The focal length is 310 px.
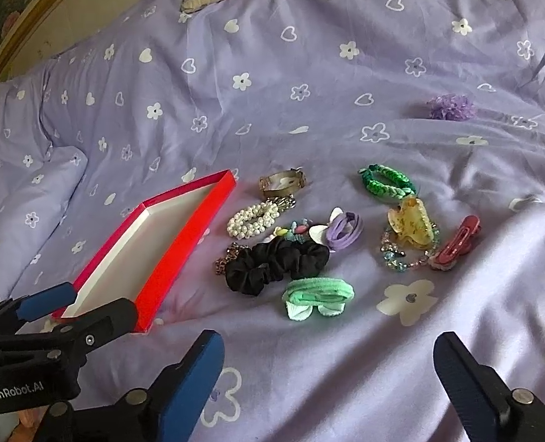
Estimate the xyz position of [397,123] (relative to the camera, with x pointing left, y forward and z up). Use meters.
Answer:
(-0.178, 0.411, 0.149)

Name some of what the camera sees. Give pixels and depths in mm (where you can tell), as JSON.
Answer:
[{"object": "purple scrunchie", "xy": [452, 108], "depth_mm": 371}, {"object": "mint hair tie", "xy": [317, 298]}]

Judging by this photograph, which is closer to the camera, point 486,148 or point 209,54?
point 486,148

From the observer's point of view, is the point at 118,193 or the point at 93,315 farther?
the point at 118,193

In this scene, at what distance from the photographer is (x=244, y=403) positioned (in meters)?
0.160

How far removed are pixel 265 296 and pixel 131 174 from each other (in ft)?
2.024

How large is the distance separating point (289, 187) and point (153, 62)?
0.558 metres

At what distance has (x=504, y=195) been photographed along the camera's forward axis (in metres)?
0.228

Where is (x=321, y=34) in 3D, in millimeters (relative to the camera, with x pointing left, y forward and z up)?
(-86, 572, 410)

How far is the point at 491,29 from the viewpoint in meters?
0.400

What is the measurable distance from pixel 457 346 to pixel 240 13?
762 millimetres

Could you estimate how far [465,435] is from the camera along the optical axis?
10.3 centimetres

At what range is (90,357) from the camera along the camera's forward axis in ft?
0.740

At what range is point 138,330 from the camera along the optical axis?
0.257m

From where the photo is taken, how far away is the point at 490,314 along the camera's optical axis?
14.8 cm

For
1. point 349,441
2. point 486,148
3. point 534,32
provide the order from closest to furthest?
1. point 349,441
2. point 486,148
3. point 534,32

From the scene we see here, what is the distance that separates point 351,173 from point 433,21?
16.44 inches

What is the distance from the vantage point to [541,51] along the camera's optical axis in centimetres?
35.9
